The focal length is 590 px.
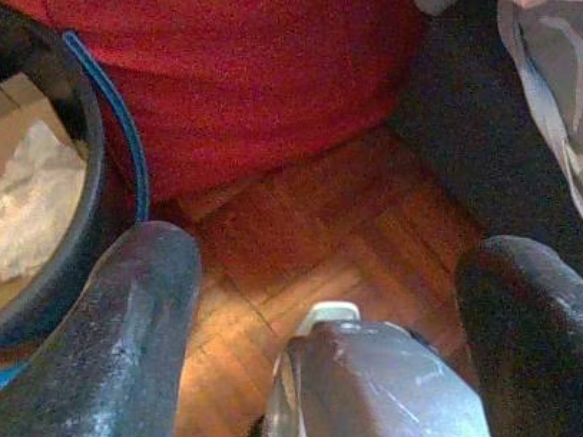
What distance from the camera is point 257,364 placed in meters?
0.628

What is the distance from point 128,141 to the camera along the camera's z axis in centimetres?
48.4

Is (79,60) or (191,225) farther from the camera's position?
(191,225)

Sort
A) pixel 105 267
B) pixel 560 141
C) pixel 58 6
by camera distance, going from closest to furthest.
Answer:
pixel 105 267
pixel 58 6
pixel 560 141

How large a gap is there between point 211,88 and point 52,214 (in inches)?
6.99

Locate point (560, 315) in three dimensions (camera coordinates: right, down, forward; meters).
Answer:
(0.034, 0.012, 0.073)

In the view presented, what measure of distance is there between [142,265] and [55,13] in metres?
0.376

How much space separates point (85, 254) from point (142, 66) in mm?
152

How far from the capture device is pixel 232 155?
618 mm

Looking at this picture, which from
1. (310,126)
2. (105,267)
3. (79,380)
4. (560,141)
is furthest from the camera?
(310,126)

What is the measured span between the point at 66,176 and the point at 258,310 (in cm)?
25.7

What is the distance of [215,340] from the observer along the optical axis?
63.6 cm

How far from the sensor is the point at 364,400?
202mm

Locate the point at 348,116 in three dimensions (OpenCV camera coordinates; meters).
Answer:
(0.063, -0.115, 0.655)

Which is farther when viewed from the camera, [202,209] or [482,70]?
[202,209]

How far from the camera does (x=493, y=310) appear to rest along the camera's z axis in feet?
0.296

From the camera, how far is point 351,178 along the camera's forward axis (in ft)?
2.308

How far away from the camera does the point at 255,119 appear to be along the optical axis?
0.579 m

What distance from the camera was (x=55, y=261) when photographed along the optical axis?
0.387 metres

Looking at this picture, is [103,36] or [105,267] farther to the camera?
[103,36]

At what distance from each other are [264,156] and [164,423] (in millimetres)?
581

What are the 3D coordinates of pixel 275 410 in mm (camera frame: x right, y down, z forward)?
(-10, 111, 331)

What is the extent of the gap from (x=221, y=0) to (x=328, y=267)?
33.5cm
